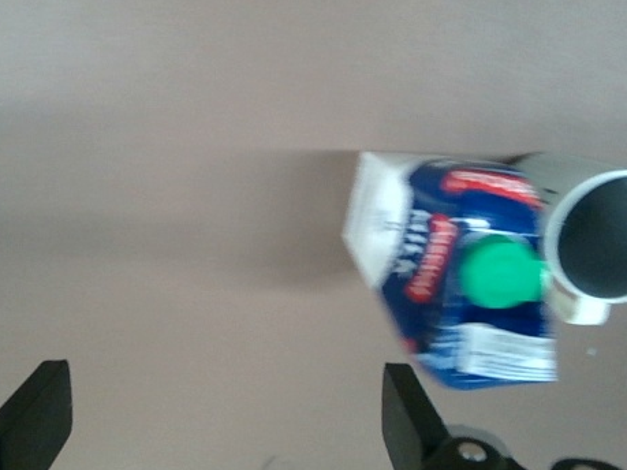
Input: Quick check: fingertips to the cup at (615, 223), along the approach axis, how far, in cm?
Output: 20.4 cm.
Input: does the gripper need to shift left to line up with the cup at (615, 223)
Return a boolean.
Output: False
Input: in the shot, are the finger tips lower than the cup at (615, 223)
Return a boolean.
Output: True.
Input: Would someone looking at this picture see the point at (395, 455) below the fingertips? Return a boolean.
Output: True.
